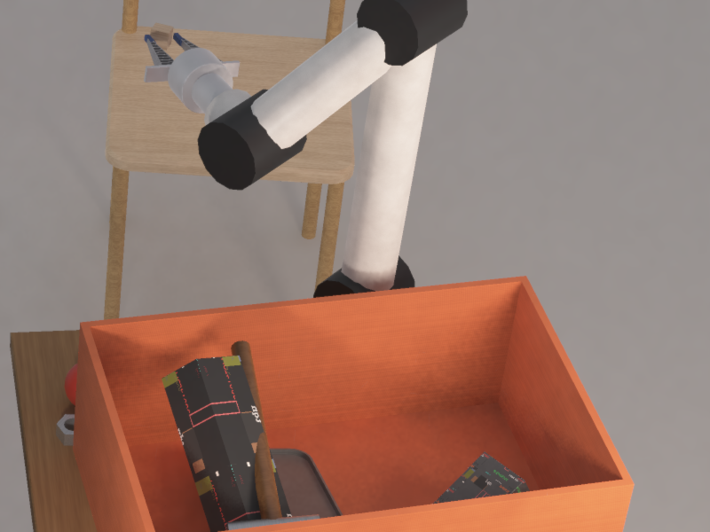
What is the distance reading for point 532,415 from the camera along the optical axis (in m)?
3.477

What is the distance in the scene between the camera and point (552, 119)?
220.86 inches

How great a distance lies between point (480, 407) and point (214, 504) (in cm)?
54.1

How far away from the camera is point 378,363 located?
3.488 m

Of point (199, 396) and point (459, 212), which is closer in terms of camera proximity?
point (199, 396)

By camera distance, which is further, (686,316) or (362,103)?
(362,103)

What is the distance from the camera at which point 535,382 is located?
11.325 feet

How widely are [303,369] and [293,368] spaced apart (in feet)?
0.046

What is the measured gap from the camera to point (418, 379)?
3529 mm

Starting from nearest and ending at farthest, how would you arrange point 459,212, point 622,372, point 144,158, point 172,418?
point 172,418, point 144,158, point 622,372, point 459,212

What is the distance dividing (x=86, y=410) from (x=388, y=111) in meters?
0.537

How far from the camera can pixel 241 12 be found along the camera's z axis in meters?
5.795

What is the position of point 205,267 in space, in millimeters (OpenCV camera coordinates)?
(-290, 3, 5098)

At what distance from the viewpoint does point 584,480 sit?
3.316m

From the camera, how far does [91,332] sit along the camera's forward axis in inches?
130.26

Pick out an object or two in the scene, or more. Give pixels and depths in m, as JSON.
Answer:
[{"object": "cube", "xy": [161, 35], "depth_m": 3.541}]

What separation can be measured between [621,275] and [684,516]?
676mm

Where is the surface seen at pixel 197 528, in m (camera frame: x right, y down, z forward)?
(-0.201, 0.335, 3.352)
